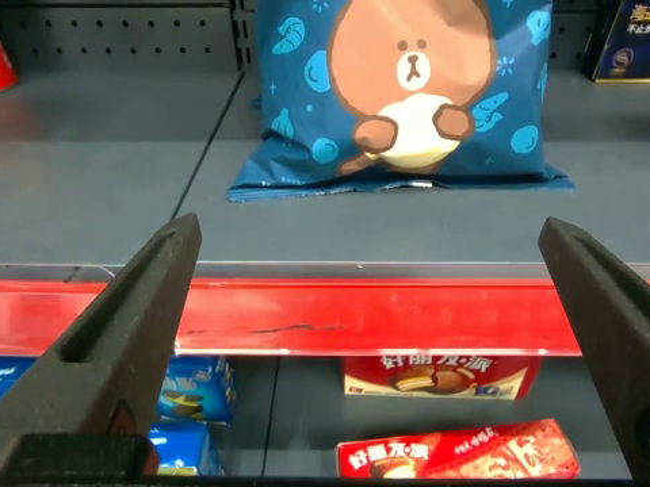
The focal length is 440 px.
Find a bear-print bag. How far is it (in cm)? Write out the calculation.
Position in the image: (405, 80)
Endpoints: (262, 100), (544, 88)
Span in pixels = √((544 - 262)² + (100 - 88)²) = 282 px
True span ≈ 17.2 cm
Depth = focal length · true span / span in pixels = 440 · 17.2 / 282 = 26.8 cm
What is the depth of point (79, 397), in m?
0.07
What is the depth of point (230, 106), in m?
0.39
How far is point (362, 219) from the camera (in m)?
0.26
